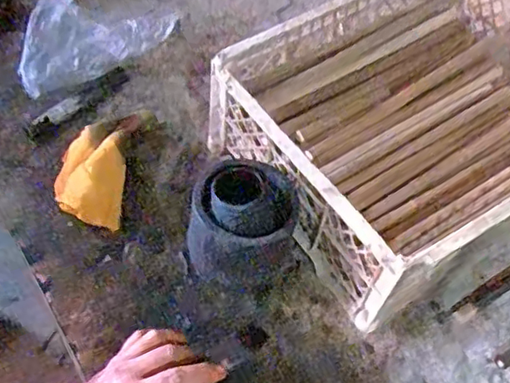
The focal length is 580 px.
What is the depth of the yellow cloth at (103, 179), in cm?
67.7
